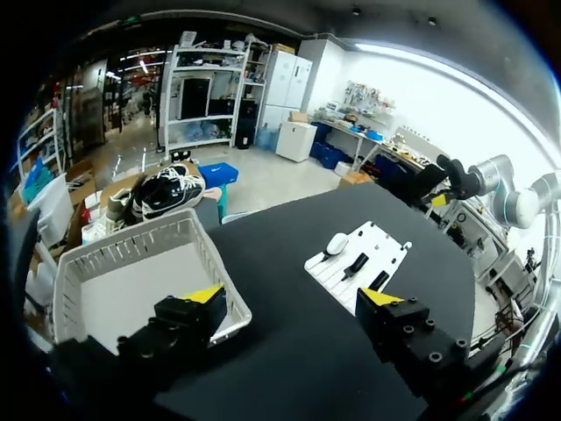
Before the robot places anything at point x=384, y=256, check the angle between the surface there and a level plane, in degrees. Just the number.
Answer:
0
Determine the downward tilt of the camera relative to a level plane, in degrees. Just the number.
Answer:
36
